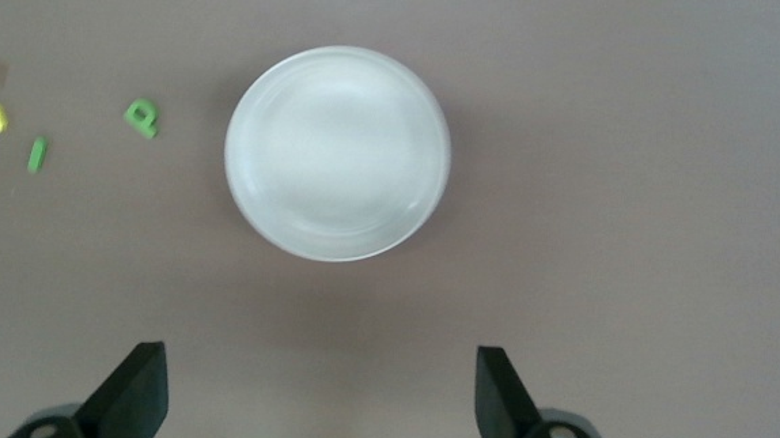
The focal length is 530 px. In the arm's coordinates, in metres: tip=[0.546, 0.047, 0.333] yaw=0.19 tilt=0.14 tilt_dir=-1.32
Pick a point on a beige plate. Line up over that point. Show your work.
Beige plate: pixel (337, 151)
Spot straight below the gripper: (341, 136)
Gap right in the image ≈ -0.005 m
Gap up in the image ≈ -0.014 m
Image right, in the arm's axes = (cos(yaw), sin(yaw)) = (cos(0.19), sin(0.19)) = (0.982, 0.189)
Image up, in the arm's axes = (-sin(yaw), cos(yaw)) = (-0.189, 0.982)
Move = gap right × image right + gap up × image up = -0.005 × (0.982, 0.189) + (-0.014) × (-0.189, 0.982) = (-0.002, -0.015) m
Target = tip + move = (0.546, 0.047) + (-0.002, -0.015) = (0.544, 0.032) m
Length of the move = √((-0.002)² + (-0.015)²) = 0.015 m
Lined up before moving (within 0.02 m)? 0.015 < 0.02, so yes
